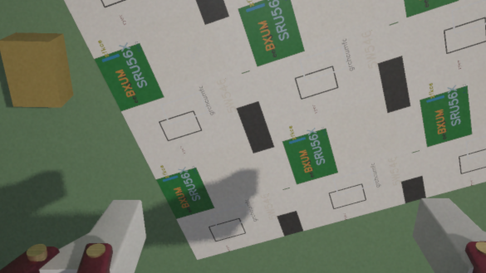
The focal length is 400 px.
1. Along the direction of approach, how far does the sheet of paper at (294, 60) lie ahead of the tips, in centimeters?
7.3 centimeters more.
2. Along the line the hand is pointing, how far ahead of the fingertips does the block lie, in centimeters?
The block: 5.6 centimeters.
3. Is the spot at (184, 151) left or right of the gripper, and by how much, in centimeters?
Just about 4.1 centimeters to the left.
